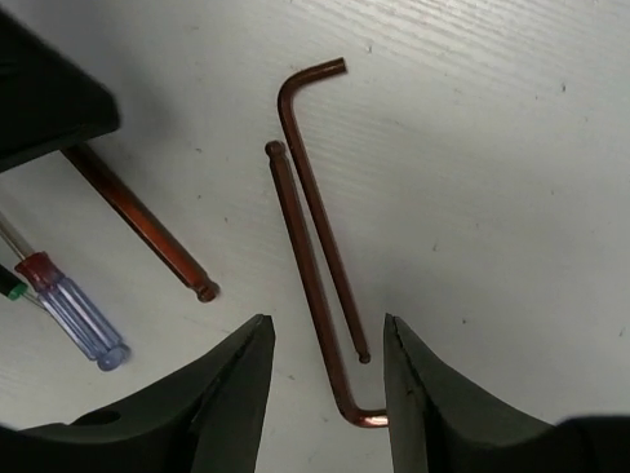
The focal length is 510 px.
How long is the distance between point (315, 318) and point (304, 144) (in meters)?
0.087

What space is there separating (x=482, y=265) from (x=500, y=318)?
3.0 centimetres

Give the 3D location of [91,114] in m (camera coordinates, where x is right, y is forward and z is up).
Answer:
(-0.071, 0.169, 0.039)

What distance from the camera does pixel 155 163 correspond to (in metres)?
0.251

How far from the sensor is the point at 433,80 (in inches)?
8.45

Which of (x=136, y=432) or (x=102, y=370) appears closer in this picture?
(x=136, y=432)

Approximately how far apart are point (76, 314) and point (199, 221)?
0.092 meters

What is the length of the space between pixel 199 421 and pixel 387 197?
17.1 cm

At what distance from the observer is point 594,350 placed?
0.237m

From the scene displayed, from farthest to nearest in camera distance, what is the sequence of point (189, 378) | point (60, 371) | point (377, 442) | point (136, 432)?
point (60, 371) → point (377, 442) → point (189, 378) → point (136, 432)

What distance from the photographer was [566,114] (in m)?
0.208

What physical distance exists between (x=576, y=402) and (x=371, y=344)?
11.1cm

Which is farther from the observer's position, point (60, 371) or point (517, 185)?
point (60, 371)

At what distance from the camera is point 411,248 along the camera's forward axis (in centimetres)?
23.9

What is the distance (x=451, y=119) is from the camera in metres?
0.218

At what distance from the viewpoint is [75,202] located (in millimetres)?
267

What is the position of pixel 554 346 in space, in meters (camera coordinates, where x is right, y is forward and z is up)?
(0.119, 0.240, -0.055)

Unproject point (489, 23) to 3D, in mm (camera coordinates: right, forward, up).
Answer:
(70, 204, 85)

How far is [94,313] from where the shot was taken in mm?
286

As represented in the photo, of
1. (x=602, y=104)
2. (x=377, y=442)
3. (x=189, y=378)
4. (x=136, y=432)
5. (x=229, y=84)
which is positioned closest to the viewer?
(x=136, y=432)

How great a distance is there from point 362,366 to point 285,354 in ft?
0.136

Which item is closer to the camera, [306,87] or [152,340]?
[306,87]

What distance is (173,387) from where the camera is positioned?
0.091 meters
